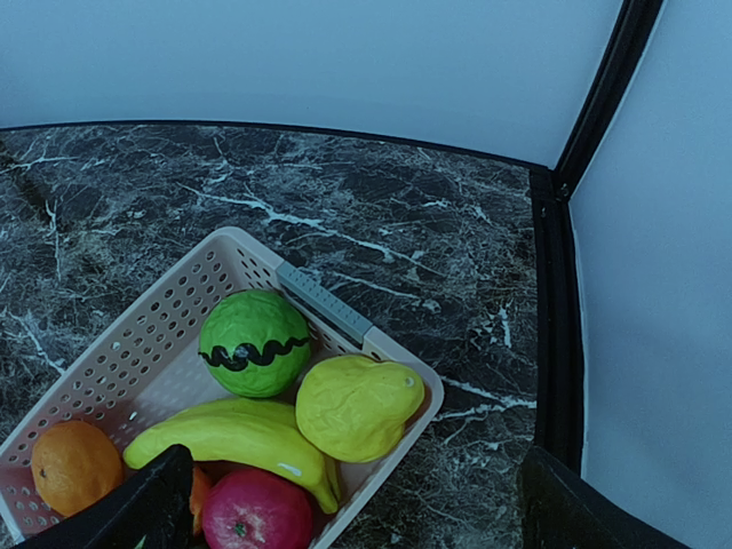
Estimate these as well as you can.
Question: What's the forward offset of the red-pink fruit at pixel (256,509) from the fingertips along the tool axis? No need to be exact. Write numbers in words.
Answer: Fifty-eight millimetres.

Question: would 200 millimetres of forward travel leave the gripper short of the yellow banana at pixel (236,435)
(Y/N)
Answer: N.

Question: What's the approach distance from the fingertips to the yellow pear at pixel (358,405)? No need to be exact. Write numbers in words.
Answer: One hundred three millimetres.

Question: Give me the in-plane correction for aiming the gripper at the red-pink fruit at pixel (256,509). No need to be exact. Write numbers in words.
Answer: Left by fifty-nine millimetres, then down by one hundred twenty-four millimetres.

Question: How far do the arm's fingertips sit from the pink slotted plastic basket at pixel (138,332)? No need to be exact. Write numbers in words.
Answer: Two hundred forty-one millimetres.

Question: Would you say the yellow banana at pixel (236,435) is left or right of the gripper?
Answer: Left.

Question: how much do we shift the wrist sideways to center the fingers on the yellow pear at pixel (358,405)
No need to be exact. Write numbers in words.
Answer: Right by one millimetre.

